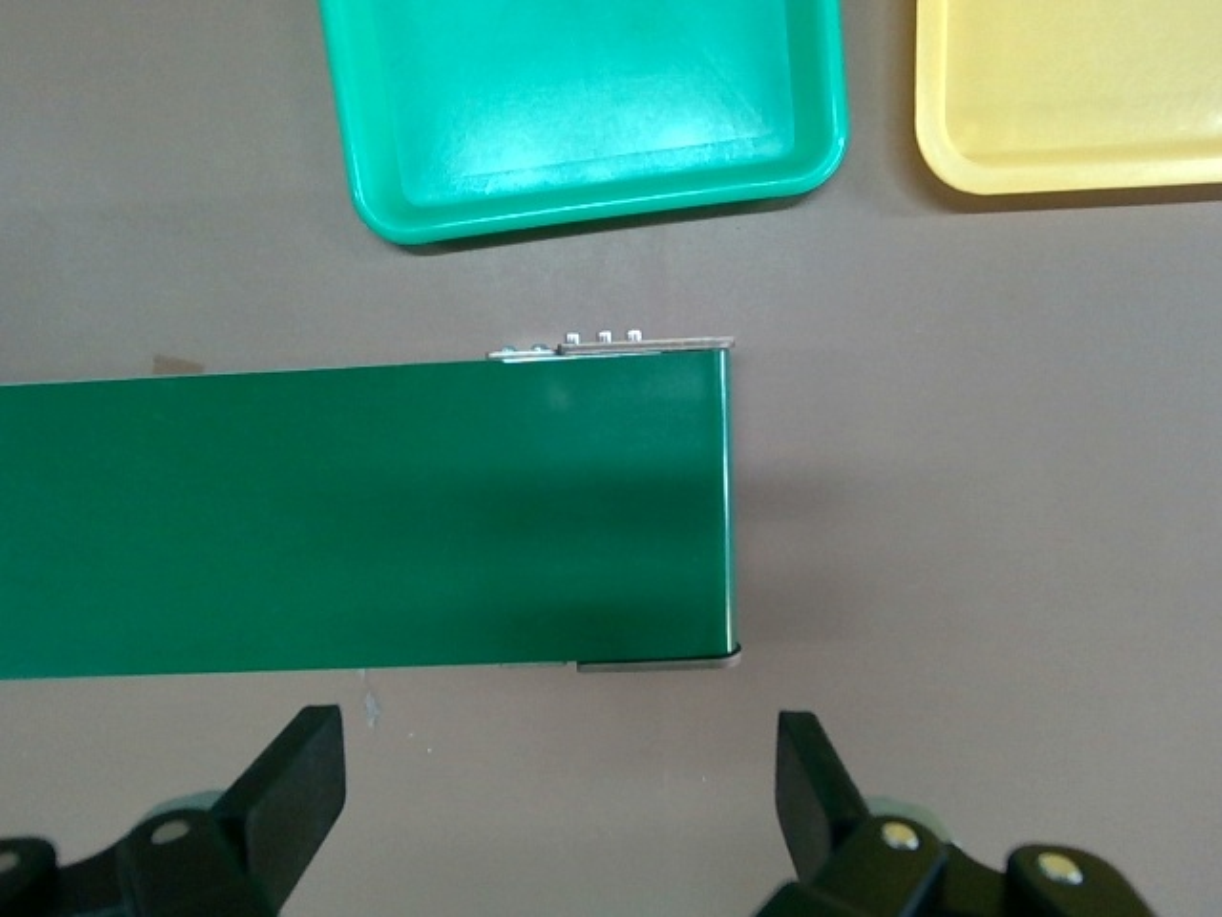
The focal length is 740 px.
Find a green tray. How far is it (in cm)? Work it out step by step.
Pixel: (493, 115)
Edge pixels: (340, 122), (846, 122)
Size in the image = 846 - 340 = 506 px
Actual size ≈ 25.3 cm
Distance = focal length × actual size / size in the image = 740 × 25.3 / 506 = 37.0 cm
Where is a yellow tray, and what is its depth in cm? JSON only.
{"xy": [1041, 94], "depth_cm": 37.8}
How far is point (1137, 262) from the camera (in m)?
0.393
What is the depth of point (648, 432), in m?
0.347
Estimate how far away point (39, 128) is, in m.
0.398
